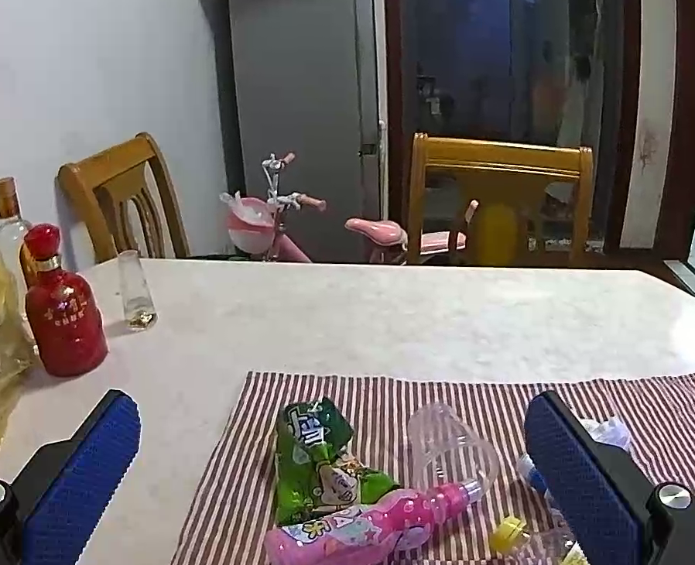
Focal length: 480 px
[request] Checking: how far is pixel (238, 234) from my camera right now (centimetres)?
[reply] 158.0 cm
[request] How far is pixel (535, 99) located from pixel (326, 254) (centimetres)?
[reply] 163.5 cm
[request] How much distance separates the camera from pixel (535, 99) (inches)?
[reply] 100.6 in
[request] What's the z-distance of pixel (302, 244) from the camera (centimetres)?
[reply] 204.2 cm
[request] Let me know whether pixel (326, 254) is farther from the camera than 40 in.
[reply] yep
